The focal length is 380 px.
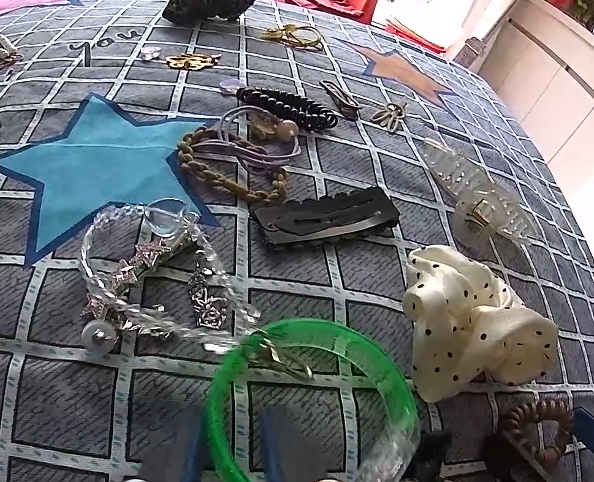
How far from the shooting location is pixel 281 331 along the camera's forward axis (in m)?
0.14

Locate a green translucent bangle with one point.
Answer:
(352,348)

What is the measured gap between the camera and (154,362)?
0.12 meters

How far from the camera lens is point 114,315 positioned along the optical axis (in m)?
0.13

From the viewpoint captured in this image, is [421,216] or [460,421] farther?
[421,216]

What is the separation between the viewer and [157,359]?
0.12 m

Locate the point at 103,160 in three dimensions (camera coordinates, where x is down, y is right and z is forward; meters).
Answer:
(-0.047, -0.098, 0.177)

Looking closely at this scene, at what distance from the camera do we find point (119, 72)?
236 mm

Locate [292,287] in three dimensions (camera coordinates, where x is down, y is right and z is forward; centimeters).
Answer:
(2.0, -0.2, 16.2)

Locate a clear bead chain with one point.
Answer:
[144,281]

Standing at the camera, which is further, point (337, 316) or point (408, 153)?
point (408, 153)

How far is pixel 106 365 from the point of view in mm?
117

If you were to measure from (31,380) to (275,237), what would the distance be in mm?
117

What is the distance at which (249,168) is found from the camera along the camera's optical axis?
0.649 feet

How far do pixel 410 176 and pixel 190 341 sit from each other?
18.2 cm

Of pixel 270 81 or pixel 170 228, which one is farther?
pixel 270 81

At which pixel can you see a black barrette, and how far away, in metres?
(328, 217), 0.189 metres

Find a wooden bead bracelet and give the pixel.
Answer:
(230, 171)

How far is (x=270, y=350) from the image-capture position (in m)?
0.14

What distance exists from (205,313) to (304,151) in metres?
0.13

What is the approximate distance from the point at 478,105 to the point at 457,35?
163.2cm
